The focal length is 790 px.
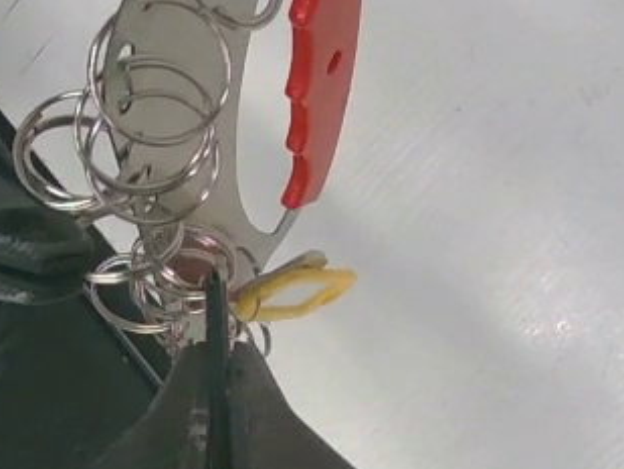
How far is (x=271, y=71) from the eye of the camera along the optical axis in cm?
43.1

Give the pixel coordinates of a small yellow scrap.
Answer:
(289, 294)

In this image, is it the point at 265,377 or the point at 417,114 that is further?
the point at 417,114

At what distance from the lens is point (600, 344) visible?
364 mm

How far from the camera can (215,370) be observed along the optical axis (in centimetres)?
12.3

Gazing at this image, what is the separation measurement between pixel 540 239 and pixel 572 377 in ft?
0.210

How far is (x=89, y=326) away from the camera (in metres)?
0.451

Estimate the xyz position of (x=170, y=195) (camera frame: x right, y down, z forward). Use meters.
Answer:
(-0.026, -0.007, 0.145)

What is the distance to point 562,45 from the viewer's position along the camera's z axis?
1.260 feet

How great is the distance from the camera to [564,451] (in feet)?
1.193

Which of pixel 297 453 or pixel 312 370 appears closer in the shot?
pixel 297 453

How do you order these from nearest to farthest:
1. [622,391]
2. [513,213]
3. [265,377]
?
[265,377] → [622,391] → [513,213]

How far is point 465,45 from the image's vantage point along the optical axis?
0.399 meters

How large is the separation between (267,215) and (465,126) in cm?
11.0

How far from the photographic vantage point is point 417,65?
1.332ft

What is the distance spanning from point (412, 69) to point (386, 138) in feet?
0.120

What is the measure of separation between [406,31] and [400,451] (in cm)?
21.0

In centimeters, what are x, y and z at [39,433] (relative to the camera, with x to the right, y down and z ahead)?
(-16.2, 11.9, 45.1)
